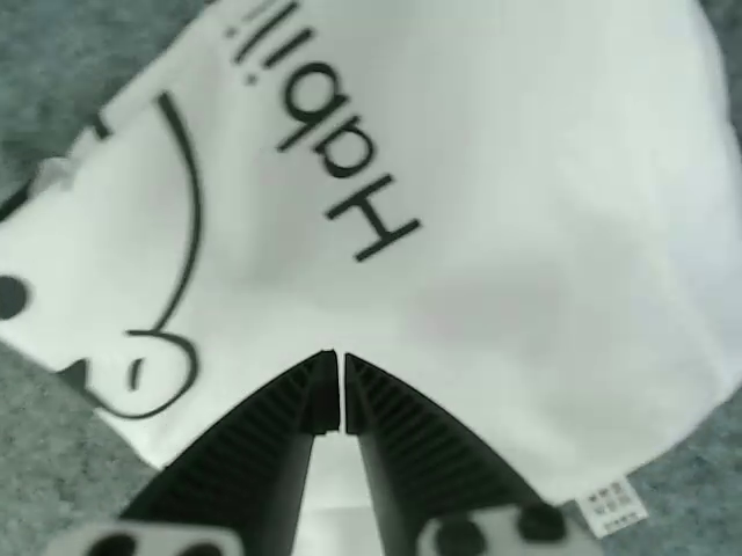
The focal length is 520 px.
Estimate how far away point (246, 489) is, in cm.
8.8
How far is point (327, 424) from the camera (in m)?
0.124
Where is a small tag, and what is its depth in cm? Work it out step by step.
Position in the image: (613, 504)
Endpoints: (585, 520), (638, 496)
Size in the image = √((638 - 585)² + (520 - 496)²) = 58 px
Actual size ≈ 1.9 cm
Depth = focal length × actual size / size in the image = 520 × 1.9 / 58 = 17.0 cm
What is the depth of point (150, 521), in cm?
8.0
